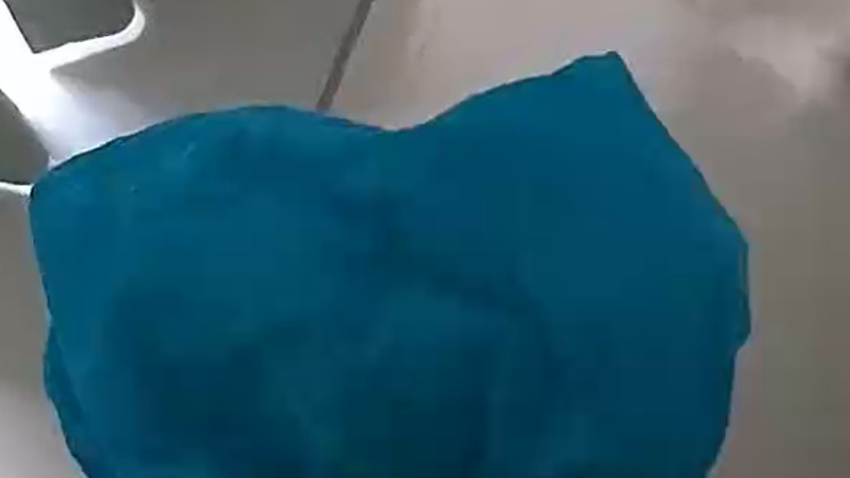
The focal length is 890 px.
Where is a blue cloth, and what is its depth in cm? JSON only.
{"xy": [406, 397], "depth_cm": 7.5}
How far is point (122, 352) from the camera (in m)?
0.077
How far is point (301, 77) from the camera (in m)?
0.925
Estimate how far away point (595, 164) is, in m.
0.088
